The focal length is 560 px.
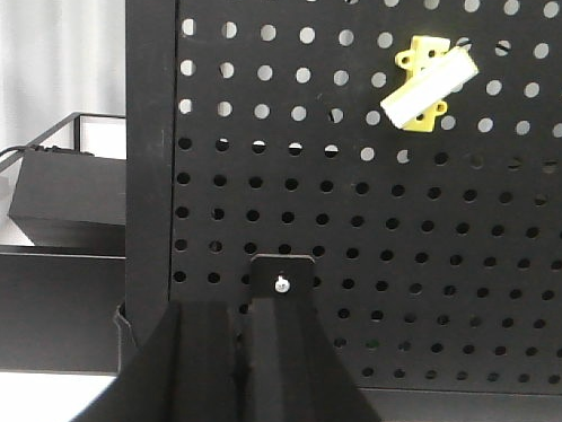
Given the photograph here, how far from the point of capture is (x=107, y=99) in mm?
896

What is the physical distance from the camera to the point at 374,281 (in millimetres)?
263

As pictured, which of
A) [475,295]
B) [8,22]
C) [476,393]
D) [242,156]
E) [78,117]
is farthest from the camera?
[8,22]

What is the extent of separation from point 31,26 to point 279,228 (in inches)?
31.58

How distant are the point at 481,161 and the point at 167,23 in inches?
5.71

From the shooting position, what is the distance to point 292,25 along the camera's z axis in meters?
0.221

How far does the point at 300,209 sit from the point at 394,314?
0.070 metres

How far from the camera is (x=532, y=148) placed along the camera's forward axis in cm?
24.7

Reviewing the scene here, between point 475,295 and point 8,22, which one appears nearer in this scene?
point 475,295

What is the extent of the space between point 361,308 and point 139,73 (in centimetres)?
14.7

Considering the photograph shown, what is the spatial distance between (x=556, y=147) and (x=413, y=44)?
0.078 metres

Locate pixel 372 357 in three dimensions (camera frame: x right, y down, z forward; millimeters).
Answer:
(45, 71, 278)

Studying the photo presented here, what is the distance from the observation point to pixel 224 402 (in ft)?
0.255

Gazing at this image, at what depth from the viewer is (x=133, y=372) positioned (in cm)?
8.2

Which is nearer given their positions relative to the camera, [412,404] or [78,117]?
[412,404]

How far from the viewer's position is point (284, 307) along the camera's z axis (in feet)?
0.330

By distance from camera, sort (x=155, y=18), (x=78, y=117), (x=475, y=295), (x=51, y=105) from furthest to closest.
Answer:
(x=51, y=105)
(x=78, y=117)
(x=475, y=295)
(x=155, y=18)

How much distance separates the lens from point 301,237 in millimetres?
253

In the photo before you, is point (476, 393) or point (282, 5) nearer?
point (282, 5)

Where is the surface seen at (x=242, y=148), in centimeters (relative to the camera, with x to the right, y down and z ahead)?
(-1.7, -2.7, 23.6)

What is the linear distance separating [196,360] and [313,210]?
0.166 m

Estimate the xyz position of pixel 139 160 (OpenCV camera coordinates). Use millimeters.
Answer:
(-60, -21, 232)

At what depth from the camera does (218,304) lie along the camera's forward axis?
0.109m
